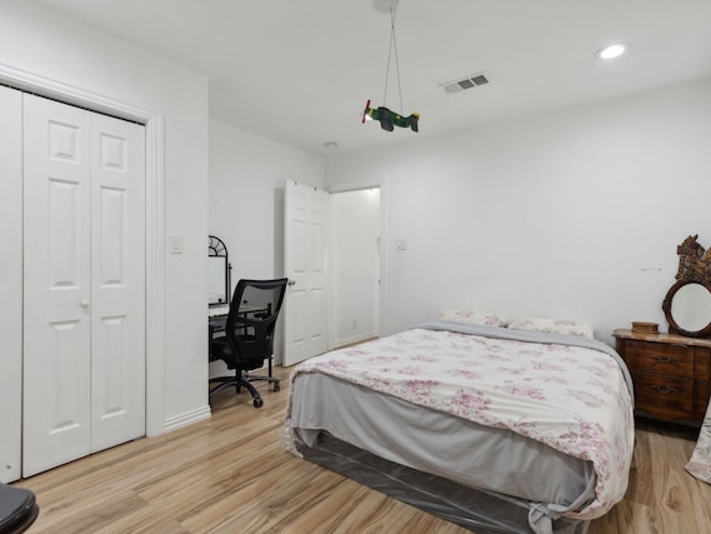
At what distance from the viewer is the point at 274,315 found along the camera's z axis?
3.29m

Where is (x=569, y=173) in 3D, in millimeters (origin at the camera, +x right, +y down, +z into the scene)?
(1869, -819, 3356)

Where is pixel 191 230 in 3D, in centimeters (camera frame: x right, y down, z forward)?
(-118, -26, 278)

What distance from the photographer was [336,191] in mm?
4813

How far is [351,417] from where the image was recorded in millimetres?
2135

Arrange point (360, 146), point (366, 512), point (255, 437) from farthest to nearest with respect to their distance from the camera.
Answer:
point (360, 146), point (255, 437), point (366, 512)

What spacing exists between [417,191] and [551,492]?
315cm

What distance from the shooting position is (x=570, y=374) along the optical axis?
2.15m

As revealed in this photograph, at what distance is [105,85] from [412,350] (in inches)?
101

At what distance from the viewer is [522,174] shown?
3583 mm

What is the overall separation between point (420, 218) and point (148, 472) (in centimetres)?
321

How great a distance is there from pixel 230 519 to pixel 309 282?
9.58ft

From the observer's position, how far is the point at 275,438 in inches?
102

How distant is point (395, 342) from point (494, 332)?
2.88 ft

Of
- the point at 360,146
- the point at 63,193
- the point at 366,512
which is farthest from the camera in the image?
the point at 360,146

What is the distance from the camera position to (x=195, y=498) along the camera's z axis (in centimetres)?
193

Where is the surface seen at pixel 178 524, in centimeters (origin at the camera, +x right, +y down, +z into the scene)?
(-80, 116, 173)

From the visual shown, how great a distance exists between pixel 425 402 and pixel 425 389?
0.06 m

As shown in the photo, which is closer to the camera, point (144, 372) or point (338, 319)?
point (144, 372)

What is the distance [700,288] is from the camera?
9.06 ft

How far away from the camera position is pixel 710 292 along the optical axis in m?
2.68

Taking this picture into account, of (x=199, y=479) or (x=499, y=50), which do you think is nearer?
(x=199, y=479)
